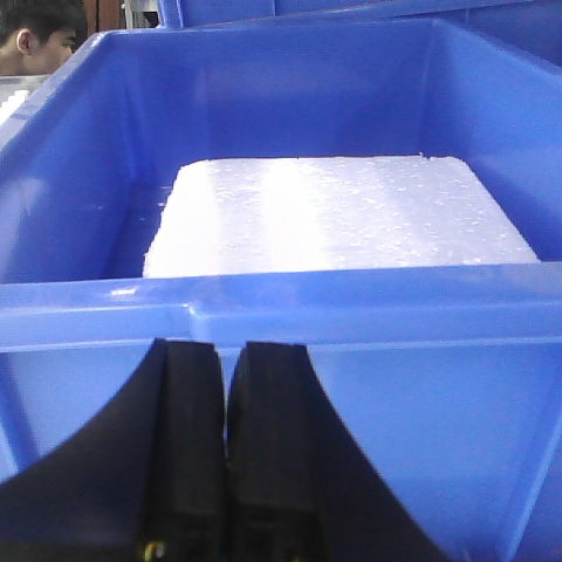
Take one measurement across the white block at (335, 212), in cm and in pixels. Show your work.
Actual span: about 23.6 cm
Edge pixels: (162, 220), (497, 205)
Span in pixels = sqrt((497 - 162)^2 + (220 - 205)^2) = 335 px
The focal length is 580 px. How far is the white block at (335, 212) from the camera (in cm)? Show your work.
Depth = focal length * actual span / span in pixels = 580 * 23.6 / 335 = 40.9 cm
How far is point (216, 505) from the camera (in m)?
0.077
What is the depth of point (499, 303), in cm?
16.3
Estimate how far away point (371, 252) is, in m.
0.359
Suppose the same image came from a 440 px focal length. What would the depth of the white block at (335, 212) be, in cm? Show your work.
Depth = focal length * actual span / span in pixels = 440 * 23.6 / 335 = 31.0 cm
